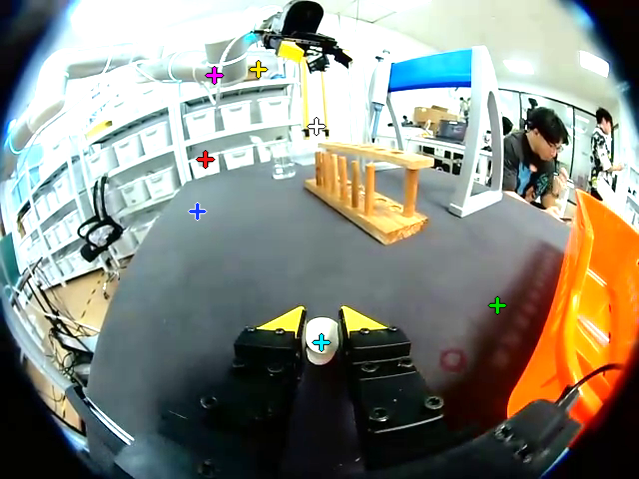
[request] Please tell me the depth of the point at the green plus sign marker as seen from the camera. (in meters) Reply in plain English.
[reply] The point at the green plus sign marker has a depth from the camera of 0.12 m.
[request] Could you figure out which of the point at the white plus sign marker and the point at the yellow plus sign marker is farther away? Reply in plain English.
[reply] Between the point at the white plus sign marker and the point at the yellow plus sign marker, the object deeper in the scene is the point at the white plus sign marker.
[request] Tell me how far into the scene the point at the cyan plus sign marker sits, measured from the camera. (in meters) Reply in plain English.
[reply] In this image, the depth of the point at the cyan plus sign marker is roughly 0.09 m.
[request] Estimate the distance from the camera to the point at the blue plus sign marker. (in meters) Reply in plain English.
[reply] The estimated depth of the point at the blue plus sign marker from the camera is 0.36 m.
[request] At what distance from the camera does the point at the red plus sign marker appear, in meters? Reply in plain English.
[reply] In camera coordinates, the point at the red plus sign marker has a depth of 1.56 m.
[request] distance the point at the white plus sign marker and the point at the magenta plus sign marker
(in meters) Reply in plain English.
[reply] The distance of the point at the white plus sign marker from the point at the magenta plus sign marker is about 2.18 m.
